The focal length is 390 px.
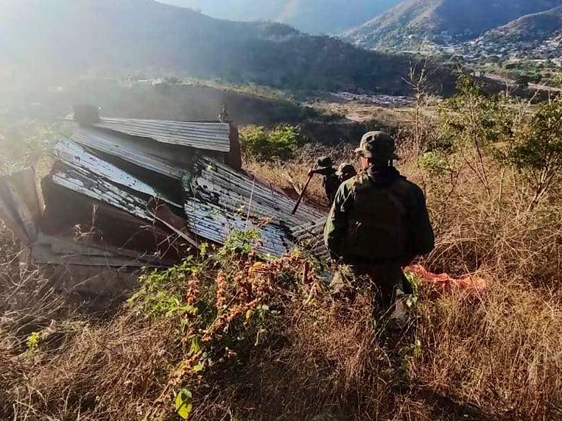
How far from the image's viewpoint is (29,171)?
383 cm

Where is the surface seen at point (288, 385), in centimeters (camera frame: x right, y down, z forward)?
(4, 96, 217)

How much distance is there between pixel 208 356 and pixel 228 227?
157cm

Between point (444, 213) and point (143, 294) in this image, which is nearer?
point (143, 294)

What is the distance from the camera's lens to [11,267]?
3357mm

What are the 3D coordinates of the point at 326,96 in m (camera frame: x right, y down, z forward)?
(6.29, -15.75, 54.58)

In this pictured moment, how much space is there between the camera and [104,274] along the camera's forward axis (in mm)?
3450

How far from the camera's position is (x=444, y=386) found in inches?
88.0

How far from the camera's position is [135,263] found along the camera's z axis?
3485 mm

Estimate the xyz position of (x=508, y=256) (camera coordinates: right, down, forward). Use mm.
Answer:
(1934, 391, 3380)

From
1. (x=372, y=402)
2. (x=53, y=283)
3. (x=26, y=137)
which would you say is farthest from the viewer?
(x=26, y=137)

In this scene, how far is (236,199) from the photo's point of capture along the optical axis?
4.16 metres

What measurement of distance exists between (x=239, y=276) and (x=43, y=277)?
2.00m

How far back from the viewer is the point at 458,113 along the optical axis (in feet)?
14.8

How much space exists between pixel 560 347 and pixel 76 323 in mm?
3067

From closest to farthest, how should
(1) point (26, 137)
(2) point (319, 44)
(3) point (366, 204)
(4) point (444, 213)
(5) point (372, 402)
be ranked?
(5) point (372, 402)
(3) point (366, 204)
(4) point (444, 213)
(1) point (26, 137)
(2) point (319, 44)

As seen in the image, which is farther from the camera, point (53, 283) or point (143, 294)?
point (53, 283)

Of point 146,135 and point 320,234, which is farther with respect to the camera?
point 146,135

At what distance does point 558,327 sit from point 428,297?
810mm

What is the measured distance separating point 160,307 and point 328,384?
3.53ft

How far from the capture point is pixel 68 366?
2205 mm

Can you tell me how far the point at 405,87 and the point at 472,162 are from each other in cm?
5859

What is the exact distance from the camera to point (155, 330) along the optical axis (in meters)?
2.32
